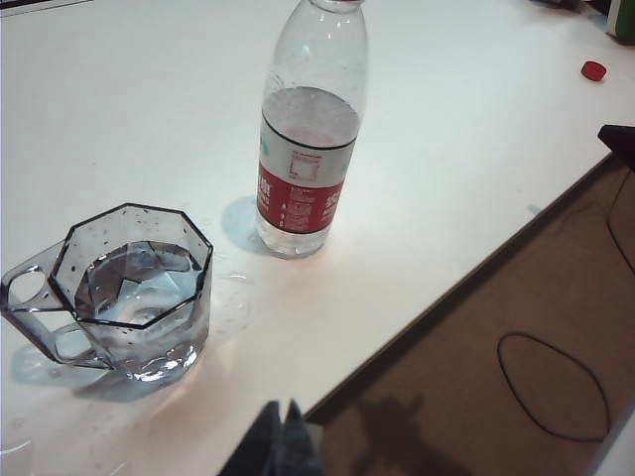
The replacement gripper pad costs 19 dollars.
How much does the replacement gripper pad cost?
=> 19 dollars
Work out how far the smoky grey faceted mug @ (130, 292) is from the camera's viewpoint. Measure in cm. Answer in a sentence.
=> The range from the camera to the smoky grey faceted mug @ (130, 292) is 31.1 centimeters.
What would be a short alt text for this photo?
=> Clear mug and water bottle on a white table
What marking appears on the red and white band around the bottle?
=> a pale square outline
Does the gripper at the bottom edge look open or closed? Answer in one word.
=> Closed
